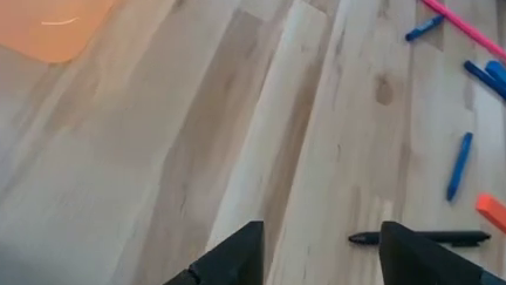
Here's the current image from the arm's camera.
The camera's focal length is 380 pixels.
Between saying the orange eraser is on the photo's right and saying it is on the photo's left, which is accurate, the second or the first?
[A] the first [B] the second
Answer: A
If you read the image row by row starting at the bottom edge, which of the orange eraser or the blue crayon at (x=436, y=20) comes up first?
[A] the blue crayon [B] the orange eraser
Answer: B
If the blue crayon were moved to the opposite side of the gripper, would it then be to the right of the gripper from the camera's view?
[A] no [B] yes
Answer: A
